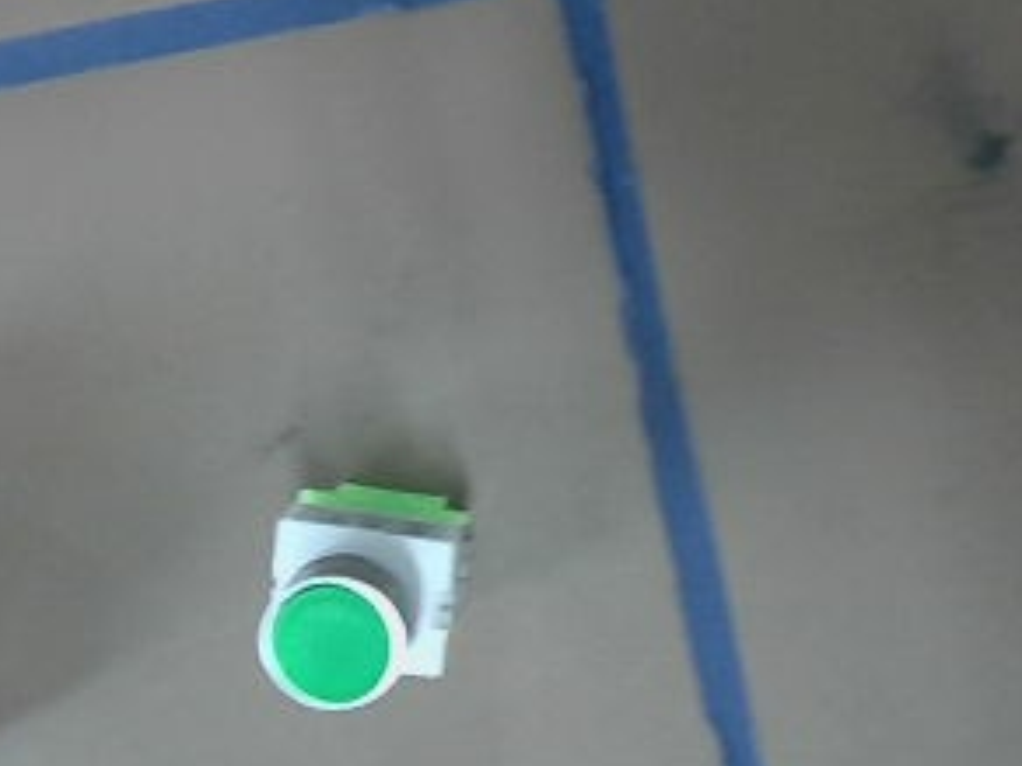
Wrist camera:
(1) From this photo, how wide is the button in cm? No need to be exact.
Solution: 3 centimeters
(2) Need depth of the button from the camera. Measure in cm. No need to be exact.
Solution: 30 centimeters
